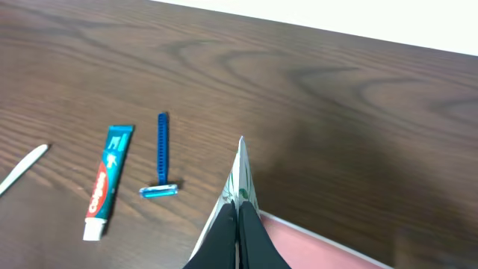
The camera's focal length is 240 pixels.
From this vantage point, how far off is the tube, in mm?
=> approx. 329 millimeters
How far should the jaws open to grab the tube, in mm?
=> approx. 24 millimeters
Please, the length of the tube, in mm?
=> approx. 145 millimeters
